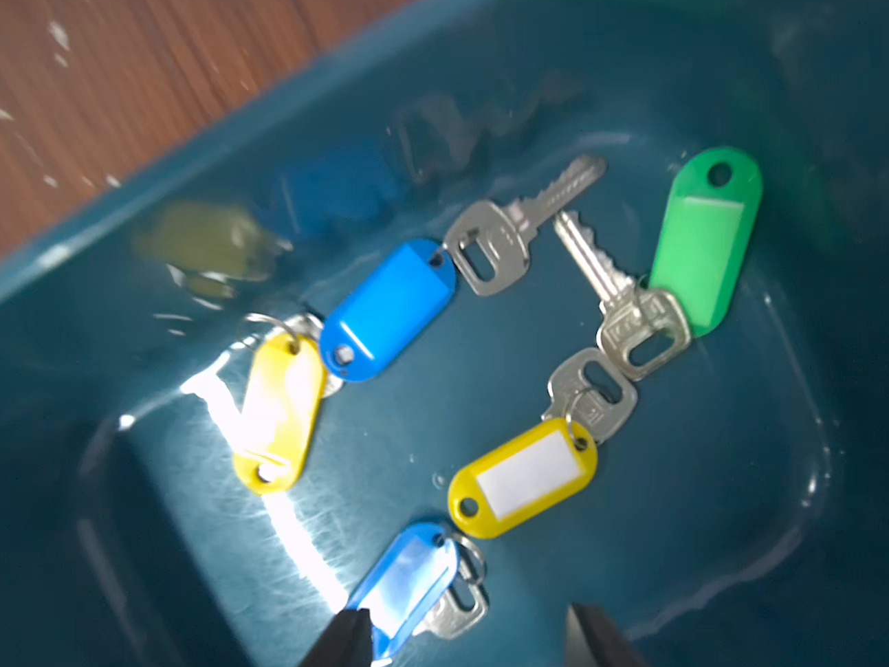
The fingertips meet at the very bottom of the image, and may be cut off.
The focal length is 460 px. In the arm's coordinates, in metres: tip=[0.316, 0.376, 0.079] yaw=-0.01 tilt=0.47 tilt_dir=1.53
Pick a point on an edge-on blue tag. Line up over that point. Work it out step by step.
Edge-on blue tag: at (412, 575)
Where the gripper would land: (451, 545)
Gap right in the picture ~ -0.013 m
Gap up in the picture ~ -0.009 m
Picture right, in the arm's axes = (cos(yaw), sin(yaw)) = (cos(-0.01), sin(-0.01)) = (1.000, -0.010)
Picture up, in the arm's axes = (-sin(yaw), cos(yaw)) = (0.010, 1.000)
Move = gap right * picture right + gap up * picture up = -0.013 * (1.000, -0.010) + (-0.009) * (0.010, 1.000) = (-0.013, -0.009) m
Target = tip + move = (0.316, 0.376) + (-0.013, -0.009) = (0.303, 0.367) m
Length of the move = sqrt((-0.013)**2 + (-0.009)**2) = 0.016 m
Lined up before moving (within 0.02 m)? 0.016 < 0.02, so yes
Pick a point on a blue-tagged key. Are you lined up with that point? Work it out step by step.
Blue-tagged key: at (398, 300)
Where the gripper would land: (451, 545)
Gap right in the picture ~ -0.017 m
Gap up in the picture ~ 0.072 m
Picture right, in the arm's axes = (cos(yaw), sin(yaw)) = (cos(-0.01), sin(-0.01)) = (1.000, -0.010)
Picture up, in the arm's axes = (-sin(yaw), cos(yaw)) = (0.010, 1.000)
Move = gap right * picture right + gap up * picture up = -0.017 * (1.000, -0.010) + 0.072 * (0.010, 1.000) = (-0.016, 0.072) m
Target = tip + move = (0.316, 0.376) + (-0.016, 0.072) = (0.300, 0.448) m
Length of the move = sqrt((-0.016)**2 + 0.072**2) = 0.074 m
Lined up (within 0.02 m)? 0.074 >= 0.02, so no
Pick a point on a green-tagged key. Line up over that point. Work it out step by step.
Green-tagged key: at (719, 183)
Where the gripper would land: (451, 545)
Gap right in the picture ~ 0.074 m
Gap up in the picture ~ 0.101 m
Picture right, in the arm's axes = (cos(yaw), sin(yaw)) = (cos(-0.01), sin(-0.01)) = (1.000, -0.010)
Picture up, in the arm's axes = (-sin(yaw), cos(yaw)) = (0.010, 1.000)
Move = gap right * picture right + gap up * picture up = 0.074 * (1.000, -0.010) + 0.101 * (0.010, 1.000) = (0.075, 0.100) m
Target = tip + move = (0.316, 0.376) + (0.075, 0.100) = (0.391, 0.476) m
Length of the move = sqrt(0.075**2 + 0.100**2) = 0.125 m
Lined up before moving (within 0.02 m)? 0.125 >= 0.02, so no
